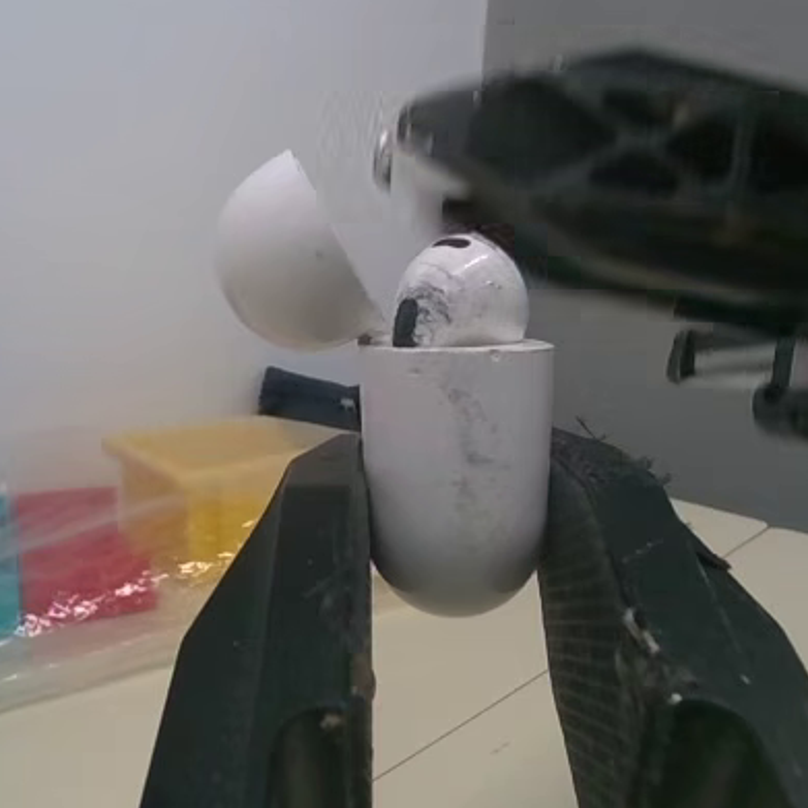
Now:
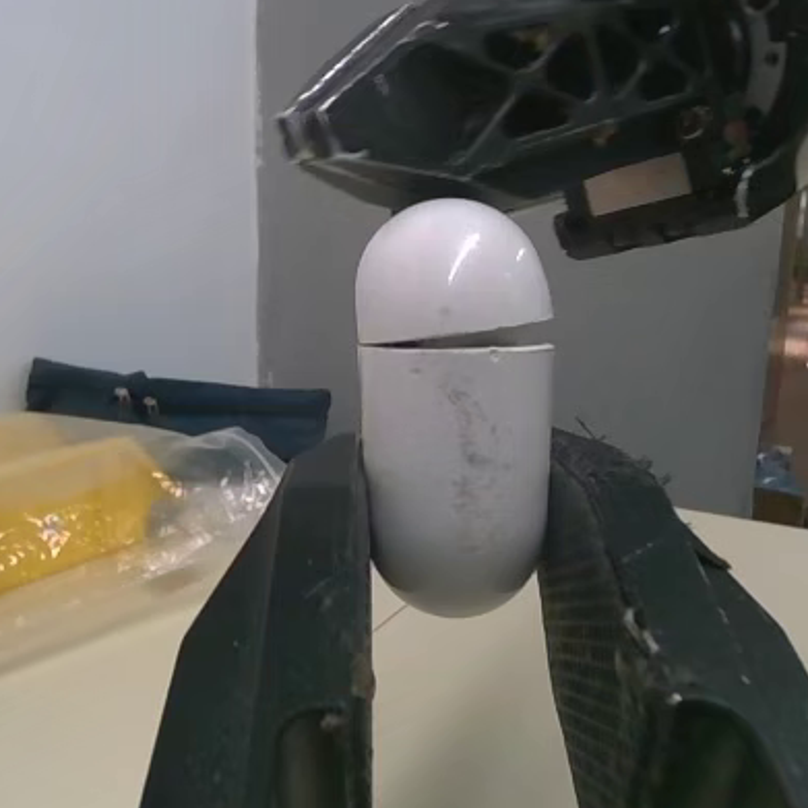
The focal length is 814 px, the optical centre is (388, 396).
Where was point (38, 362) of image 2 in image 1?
[271, 371]
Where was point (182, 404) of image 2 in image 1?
hidden
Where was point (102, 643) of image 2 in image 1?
hidden
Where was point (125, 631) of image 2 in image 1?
hidden
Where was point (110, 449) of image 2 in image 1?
hidden
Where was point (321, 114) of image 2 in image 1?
moved
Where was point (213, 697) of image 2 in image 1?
on the gripper
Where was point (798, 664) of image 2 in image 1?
on the gripper
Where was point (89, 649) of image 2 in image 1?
hidden
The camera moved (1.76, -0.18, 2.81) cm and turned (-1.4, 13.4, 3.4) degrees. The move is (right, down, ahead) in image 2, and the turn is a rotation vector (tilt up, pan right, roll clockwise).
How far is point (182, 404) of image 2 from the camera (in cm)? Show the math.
Same point in image 1: hidden, so can't triangulate
Depth by eye ~ 69.6 cm
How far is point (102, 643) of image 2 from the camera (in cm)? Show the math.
Same point in image 1: hidden, so can't triangulate
Depth by eye ~ 43.0 cm
